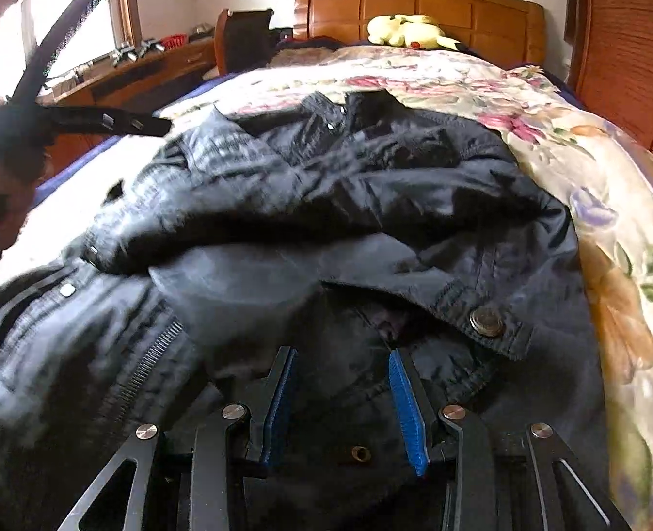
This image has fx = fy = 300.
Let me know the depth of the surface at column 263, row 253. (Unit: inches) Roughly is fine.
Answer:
8
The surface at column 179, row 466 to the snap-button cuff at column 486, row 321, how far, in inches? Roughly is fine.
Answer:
5
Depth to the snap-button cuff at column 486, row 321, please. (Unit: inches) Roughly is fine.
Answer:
5
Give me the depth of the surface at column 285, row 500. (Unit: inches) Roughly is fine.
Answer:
4
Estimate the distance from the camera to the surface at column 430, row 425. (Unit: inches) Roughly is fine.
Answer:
3
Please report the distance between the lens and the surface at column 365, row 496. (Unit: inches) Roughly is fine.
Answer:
4
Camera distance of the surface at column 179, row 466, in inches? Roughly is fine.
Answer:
2
